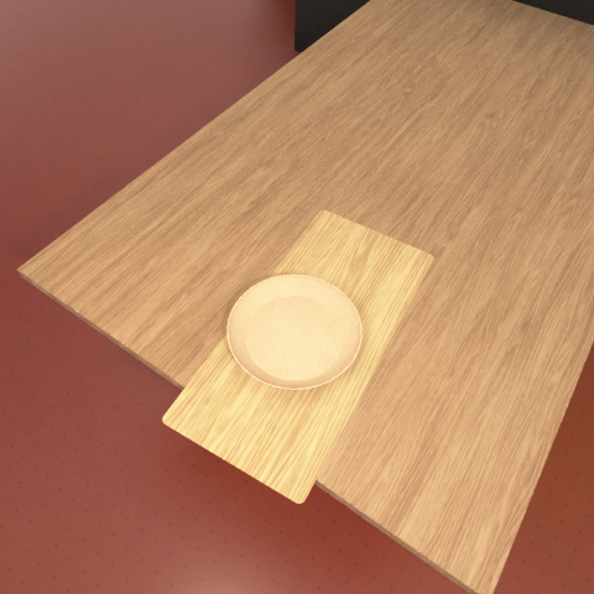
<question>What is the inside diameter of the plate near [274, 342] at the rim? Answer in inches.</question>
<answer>9.3</answer>
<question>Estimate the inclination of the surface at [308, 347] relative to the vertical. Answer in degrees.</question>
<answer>90</answer>
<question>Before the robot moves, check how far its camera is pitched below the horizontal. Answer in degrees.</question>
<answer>55</answer>
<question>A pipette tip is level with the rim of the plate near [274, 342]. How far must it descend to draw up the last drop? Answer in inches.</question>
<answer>1.1</answer>
